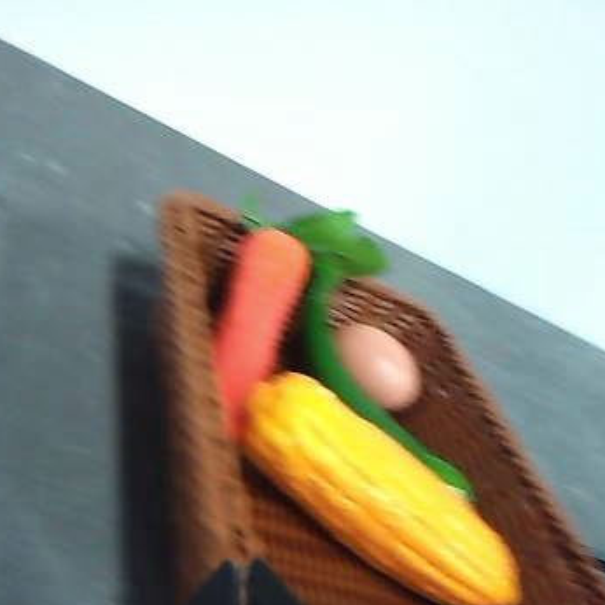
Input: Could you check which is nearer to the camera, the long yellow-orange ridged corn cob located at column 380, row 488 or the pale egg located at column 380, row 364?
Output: long yellow-orange ridged corn cob
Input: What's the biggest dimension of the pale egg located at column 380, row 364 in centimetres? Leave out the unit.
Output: 5.8
